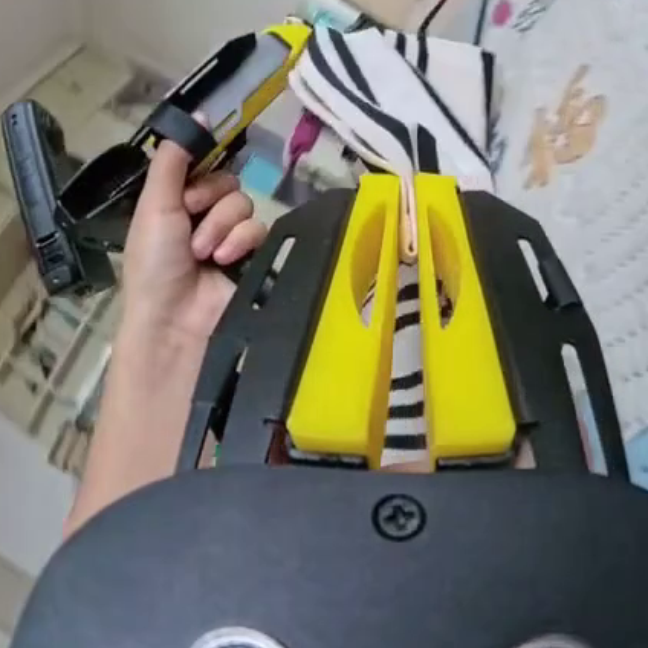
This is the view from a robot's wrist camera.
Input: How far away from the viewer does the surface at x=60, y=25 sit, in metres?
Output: 3.52 metres.
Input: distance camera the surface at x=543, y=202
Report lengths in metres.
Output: About 0.34 metres from the camera.
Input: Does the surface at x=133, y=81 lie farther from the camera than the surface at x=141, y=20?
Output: yes
